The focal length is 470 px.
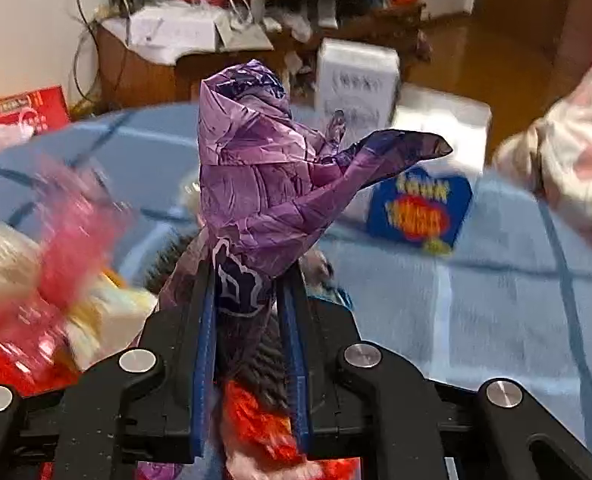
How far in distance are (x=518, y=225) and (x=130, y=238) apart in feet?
1.044

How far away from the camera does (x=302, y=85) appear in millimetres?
1695

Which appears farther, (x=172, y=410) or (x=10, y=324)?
(x=10, y=324)

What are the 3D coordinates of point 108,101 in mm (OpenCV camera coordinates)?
(-673, -484, 1529)

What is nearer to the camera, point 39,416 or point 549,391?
point 39,416

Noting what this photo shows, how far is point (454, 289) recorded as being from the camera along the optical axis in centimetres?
32.0

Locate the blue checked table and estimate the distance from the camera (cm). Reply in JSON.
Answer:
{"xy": [513, 339], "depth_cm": 28.6}

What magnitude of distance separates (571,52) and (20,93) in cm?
323.4

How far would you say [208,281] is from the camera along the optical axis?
3.92 inches

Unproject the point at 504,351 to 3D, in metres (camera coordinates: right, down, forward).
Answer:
(0.135, 0.077, 0.278)

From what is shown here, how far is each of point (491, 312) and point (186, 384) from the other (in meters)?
0.278

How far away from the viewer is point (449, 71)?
2525 millimetres

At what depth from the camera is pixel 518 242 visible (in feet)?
1.188

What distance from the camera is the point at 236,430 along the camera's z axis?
21.3 cm

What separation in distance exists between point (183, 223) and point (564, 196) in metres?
0.565

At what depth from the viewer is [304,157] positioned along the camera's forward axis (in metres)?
0.095

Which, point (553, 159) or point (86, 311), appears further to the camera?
point (553, 159)

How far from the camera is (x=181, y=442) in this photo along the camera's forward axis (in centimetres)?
6.6
